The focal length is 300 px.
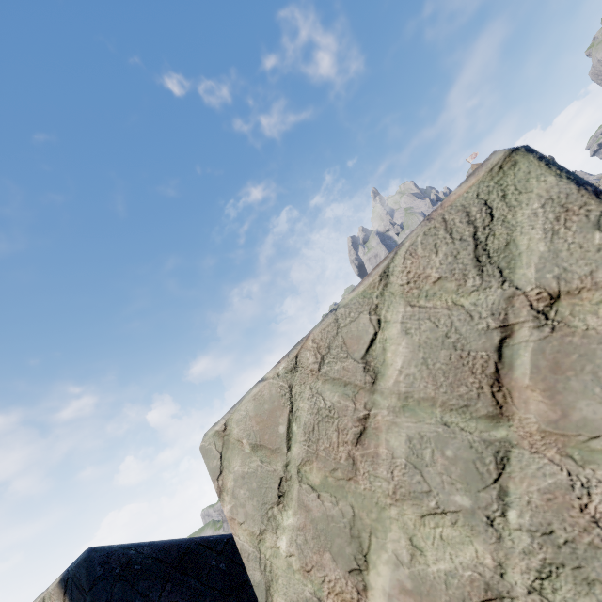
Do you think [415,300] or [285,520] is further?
[285,520]

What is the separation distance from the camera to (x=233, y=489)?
3.30 feet

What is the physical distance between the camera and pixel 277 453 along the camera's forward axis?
917 mm

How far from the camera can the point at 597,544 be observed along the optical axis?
52 centimetres

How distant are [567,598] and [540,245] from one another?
2.10 feet

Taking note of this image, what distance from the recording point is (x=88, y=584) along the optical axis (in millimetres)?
1535

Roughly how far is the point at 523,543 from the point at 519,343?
14.8 inches

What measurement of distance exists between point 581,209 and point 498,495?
0.57 meters

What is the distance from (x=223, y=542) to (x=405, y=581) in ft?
6.07

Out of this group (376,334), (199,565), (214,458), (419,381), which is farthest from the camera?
(199,565)

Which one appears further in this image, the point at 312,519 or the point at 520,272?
the point at 312,519

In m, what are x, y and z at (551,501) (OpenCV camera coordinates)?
(0.46, 0.37, 0.55)

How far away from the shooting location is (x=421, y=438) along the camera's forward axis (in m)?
0.69

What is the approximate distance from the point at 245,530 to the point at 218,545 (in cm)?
143

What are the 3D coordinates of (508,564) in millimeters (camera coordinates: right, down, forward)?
(401, 510, 582)

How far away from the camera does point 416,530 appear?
68 cm

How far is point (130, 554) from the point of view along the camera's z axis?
1.69 meters

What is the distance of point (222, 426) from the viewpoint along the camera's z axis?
1.06 m

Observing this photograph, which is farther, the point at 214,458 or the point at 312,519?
the point at 214,458

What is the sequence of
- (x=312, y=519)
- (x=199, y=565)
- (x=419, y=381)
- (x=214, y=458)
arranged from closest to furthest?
(x=419, y=381) < (x=312, y=519) < (x=214, y=458) < (x=199, y=565)

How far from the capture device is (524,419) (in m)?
0.59

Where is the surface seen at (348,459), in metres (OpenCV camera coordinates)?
(0.12, 0.41, 0.78)

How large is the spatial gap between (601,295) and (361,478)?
637 mm
